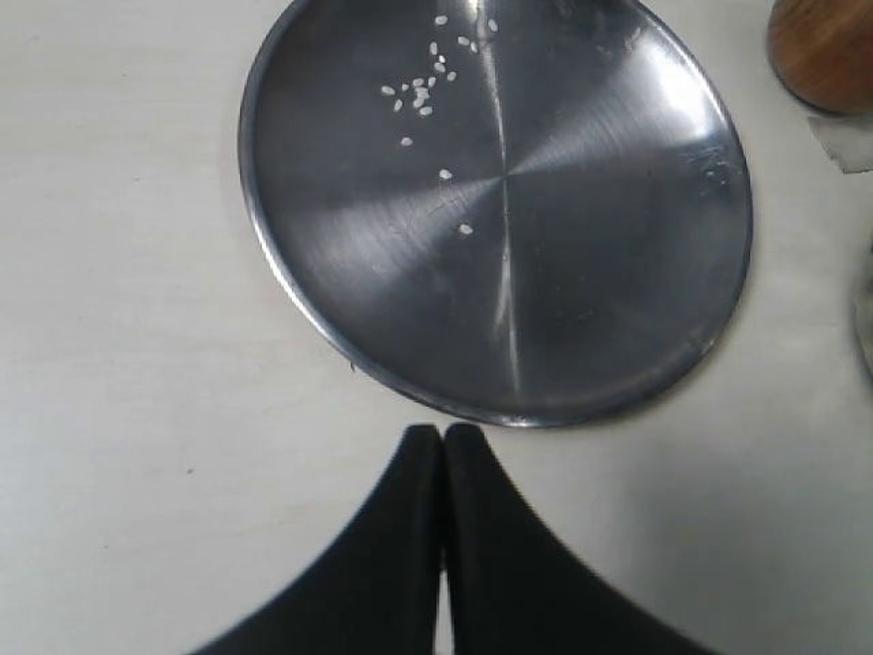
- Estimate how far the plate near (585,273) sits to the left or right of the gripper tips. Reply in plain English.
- The left/right gap between the gripper fingers and the plate near (585,273) measures 5.7 cm to the right.
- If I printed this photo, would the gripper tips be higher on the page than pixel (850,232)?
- No.
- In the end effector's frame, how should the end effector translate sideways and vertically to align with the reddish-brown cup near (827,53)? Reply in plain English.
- To center the reddish-brown cup near (827,53) on the tool axis, the gripper moves 16.2 cm to the right and 6.8 cm up.
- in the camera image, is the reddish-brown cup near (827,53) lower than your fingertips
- No.
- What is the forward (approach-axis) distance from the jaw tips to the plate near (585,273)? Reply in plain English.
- Along the tool axis, the plate near (585,273) sits beyond the tool tip by 14.5 cm.
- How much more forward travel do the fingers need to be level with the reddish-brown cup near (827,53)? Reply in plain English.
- Counting only the direction the gripper points, the reddish-brown cup near (827,53) is ahead of the jaw tips by 19.9 cm.
